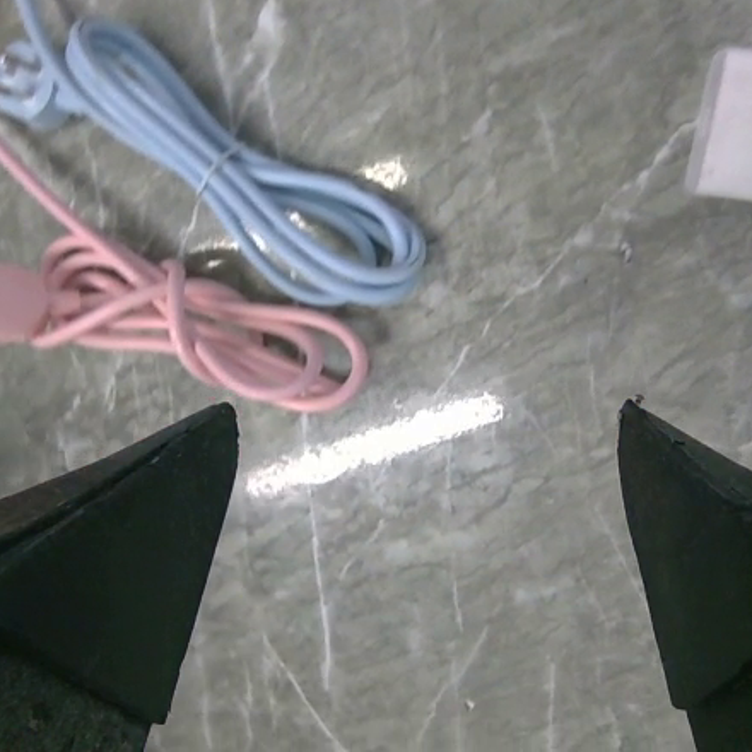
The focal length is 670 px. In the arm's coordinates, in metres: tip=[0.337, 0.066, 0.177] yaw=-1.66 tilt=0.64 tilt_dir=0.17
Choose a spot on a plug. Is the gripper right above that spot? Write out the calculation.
Plug: at (29, 94)
Going straight down, the gripper lands at: (506, 288)
Offset right in the picture ≈ -0.212 m
Offset up in the picture ≈ 0.085 m
Picture right, in the arm's axes = (cos(yaw), sin(yaw)) = (cos(-1.66), sin(-1.66)) = (-0.089, -0.996)
Picture up, in the arm's axes = (-sin(yaw), cos(yaw)) = (0.996, -0.089)
Move = offset right × picture right + offset up × picture up = -0.212 × (-0.089, -0.996) + 0.085 × (0.996, -0.089) = (0.104, 0.204) m
New position = tip + move = (0.337, 0.066) + (0.104, 0.204) = (0.441, 0.270) m
Distance to move = √(0.104² + 0.204²) = 0.229 m
Lined up (within 0.02 m)? 0.229 ≥ 0.02, so no
